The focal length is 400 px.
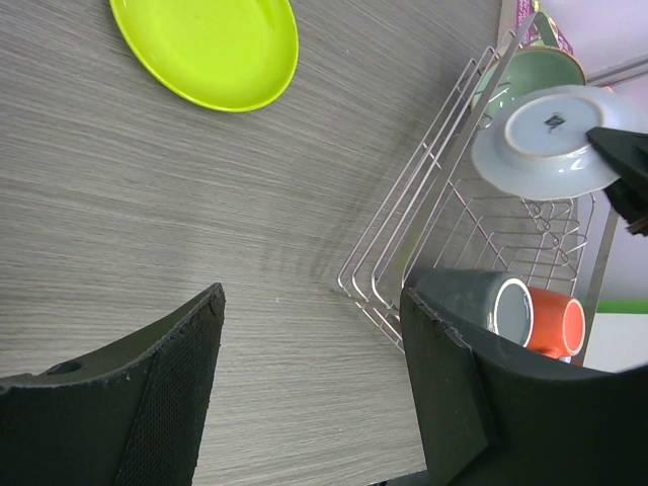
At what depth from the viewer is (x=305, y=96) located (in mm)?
373

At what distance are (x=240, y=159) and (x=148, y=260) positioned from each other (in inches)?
4.32

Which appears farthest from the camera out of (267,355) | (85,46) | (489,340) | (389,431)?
(389,431)

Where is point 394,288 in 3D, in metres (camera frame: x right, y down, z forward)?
(0.049, 0.030, 0.280)

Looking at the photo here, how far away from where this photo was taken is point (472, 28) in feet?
1.829

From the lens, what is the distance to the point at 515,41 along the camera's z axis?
0.404 meters

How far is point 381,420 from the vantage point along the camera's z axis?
40.5 cm

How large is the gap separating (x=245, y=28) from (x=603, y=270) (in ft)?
1.672

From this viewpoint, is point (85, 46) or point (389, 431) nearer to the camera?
point (85, 46)

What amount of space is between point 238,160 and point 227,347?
0.151 m

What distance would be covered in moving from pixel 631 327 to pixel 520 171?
495 millimetres

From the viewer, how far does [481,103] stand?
363 millimetres

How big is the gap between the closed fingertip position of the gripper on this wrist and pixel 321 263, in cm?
22.2

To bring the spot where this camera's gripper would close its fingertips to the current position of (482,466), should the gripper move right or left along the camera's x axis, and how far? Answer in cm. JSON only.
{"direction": "right", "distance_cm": 3.5}

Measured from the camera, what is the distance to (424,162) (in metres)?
0.474

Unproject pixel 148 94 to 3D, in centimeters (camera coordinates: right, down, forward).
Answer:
(-12.9, -11.0, 28.8)

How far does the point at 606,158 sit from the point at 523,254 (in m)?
0.295

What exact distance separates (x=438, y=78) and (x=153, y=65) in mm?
358

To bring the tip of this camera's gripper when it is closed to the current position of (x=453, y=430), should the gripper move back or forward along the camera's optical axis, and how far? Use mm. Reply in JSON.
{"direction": "back", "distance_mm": 56}

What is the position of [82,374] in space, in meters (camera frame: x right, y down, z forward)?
(-0.043, 0.023, 0.070)

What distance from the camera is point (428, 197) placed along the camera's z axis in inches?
12.15

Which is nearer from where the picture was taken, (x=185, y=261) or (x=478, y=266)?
(x=185, y=261)

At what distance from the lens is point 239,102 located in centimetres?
31.7

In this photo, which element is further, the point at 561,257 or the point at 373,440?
the point at 561,257

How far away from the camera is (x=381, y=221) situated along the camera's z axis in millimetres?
423

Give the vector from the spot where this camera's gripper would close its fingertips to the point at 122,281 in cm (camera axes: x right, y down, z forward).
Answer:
(-13.5, 0.7, 12.0)

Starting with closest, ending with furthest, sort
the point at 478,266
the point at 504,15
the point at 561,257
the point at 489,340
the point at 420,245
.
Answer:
the point at 489,340, the point at 420,245, the point at 478,266, the point at 504,15, the point at 561,257
